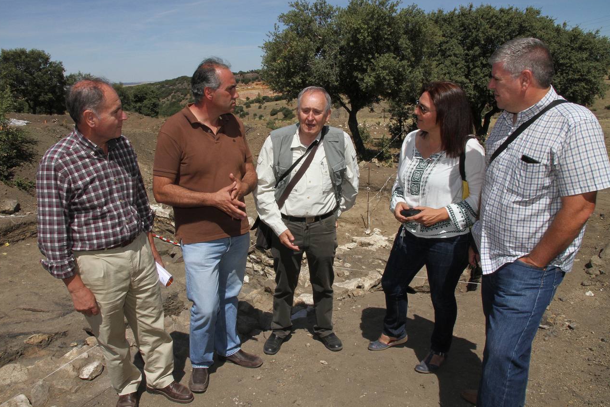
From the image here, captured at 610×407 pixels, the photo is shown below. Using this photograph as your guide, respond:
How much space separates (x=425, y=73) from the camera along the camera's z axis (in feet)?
58.3

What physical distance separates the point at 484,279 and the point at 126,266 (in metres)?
2.15

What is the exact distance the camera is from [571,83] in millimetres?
22013

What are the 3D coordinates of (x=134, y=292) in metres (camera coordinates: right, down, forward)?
(-1.09, 0.57, 2.71)

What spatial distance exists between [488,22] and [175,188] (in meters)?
23.9

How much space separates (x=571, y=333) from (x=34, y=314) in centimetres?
624

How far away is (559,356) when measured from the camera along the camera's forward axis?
3.45 metres

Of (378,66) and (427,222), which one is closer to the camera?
(427,222)

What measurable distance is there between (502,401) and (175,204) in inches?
86.6

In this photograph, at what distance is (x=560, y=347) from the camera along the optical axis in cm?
360

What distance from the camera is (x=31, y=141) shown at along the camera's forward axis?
39.6 feet

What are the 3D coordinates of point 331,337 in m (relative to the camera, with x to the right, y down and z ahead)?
(0.22, 1.13, 3.57)

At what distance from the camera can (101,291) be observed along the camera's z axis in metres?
2.49

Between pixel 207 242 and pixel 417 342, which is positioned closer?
pixel 207 242

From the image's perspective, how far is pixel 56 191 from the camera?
2262 millimetres

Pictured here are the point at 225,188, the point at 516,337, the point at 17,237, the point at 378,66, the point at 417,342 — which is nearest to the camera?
the point at 516,337

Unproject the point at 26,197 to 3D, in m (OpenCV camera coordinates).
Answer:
(-6.52, -0.14, 9.87)

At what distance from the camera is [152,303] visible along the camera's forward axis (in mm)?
2789

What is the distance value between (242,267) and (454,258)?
1.51 meters

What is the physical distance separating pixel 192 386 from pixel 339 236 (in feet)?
17.4

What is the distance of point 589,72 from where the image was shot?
21722mm

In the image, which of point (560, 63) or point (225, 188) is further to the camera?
point (560, 63)

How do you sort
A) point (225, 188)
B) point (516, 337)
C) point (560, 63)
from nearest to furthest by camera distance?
point (516, 337), point (225, 188), point (560, 63)
